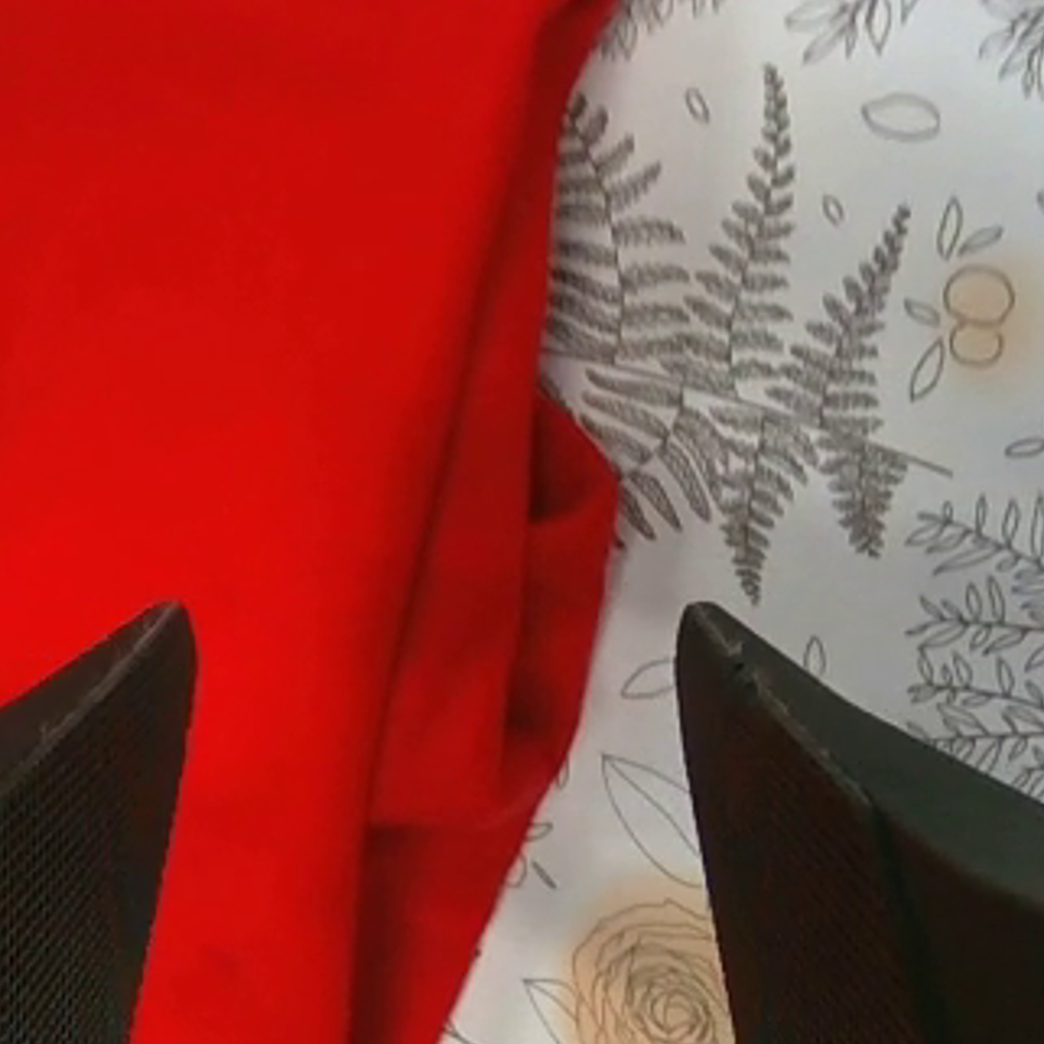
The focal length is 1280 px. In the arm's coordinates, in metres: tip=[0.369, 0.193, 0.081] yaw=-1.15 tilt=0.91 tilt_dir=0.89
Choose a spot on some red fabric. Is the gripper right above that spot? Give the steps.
Red fabric: at (63, 265)
Going straight down, the gripper lands at: (619, 562)
Gap right in the image ≈ -0.098 m
Gap up in the image ≈ 0.047 m
Image right, in the arm's axes = (cos(yaw), sin(yaw)) = (cos(-1.15), sin(-1.15)) = (0.408, -0.913)
Image up, in the arm's axes = (-sin(yaw), cos(yaw)) = (0.913, 0.408)
Move = gap right · image right + gap up · image up = -0.098 · (0.408, -0.913) + 0.047 · (0.913, 0.408) = (0.003, 0.109) m
New position = tip + move = (0.369, 0.193) + (0.003, 0.109) = (0.372, 0.302) m
Distance to move = √(0.003² + 0.109²) = 0.109 m
Lined up (within 0.02 m)? 0.109 ≥ 0.02, so no
